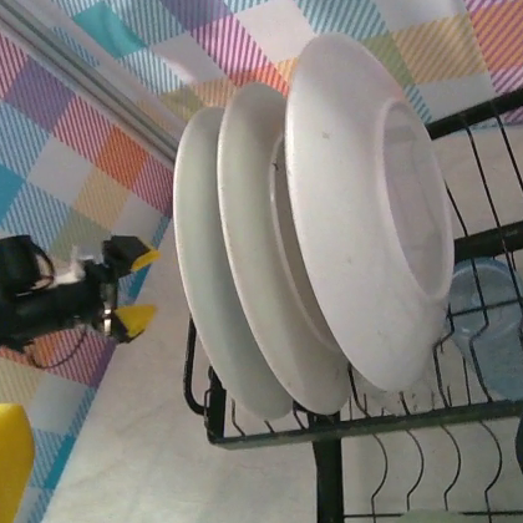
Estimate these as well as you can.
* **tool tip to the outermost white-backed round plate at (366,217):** 13.5 cm.
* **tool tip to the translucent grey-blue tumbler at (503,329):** 30.4 cm.
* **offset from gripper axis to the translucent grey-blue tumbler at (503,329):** Right by 16.5 cm; down by 13.5 cm.
